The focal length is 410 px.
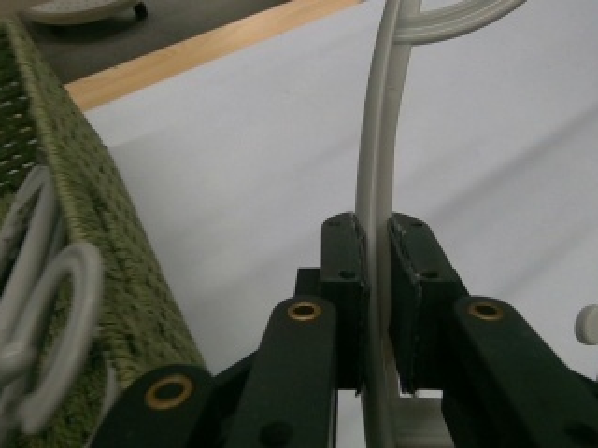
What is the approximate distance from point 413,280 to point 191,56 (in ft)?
1.505

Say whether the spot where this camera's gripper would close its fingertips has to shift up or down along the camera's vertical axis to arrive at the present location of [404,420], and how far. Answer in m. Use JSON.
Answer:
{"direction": "down", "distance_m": 0.034}

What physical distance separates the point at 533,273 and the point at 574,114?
0.579 feet

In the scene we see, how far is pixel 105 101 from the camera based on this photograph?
42.0cm

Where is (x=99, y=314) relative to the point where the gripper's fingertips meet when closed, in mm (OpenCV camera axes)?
(-80, 21, 17)

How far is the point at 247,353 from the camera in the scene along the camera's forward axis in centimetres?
24.5

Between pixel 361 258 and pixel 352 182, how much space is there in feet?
0.776

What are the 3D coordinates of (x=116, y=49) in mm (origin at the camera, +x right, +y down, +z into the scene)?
(-681, -658, 1566)

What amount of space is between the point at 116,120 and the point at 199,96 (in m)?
0.079

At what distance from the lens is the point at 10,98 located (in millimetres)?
304

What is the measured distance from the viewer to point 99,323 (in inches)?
5.01

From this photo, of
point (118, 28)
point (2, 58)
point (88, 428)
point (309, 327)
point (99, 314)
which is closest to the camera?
point (309, 327)

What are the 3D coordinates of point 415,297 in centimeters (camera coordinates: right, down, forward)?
(2.2, 1.4, 7.5)

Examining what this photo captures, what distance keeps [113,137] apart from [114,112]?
36mm

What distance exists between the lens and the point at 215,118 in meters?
0.379

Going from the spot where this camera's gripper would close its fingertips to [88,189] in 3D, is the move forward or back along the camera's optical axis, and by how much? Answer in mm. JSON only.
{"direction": "forward", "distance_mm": 100}

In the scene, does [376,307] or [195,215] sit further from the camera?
[195,215]

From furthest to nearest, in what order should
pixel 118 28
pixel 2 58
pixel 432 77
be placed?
1. pixel 118 28
2. pixel 432 77
3. pixel 2 58

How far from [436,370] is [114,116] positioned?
1.306 feet

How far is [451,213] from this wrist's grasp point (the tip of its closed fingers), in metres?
0.202

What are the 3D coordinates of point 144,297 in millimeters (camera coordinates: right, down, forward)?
(-72, 35, 197)

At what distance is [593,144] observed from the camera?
1.031 feet

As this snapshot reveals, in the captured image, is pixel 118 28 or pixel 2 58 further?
pixel 118 28

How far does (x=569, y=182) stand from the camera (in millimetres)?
294

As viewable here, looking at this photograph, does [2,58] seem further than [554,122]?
No

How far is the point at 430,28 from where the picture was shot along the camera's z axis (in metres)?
0.103

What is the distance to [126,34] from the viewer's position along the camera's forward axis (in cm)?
162.7
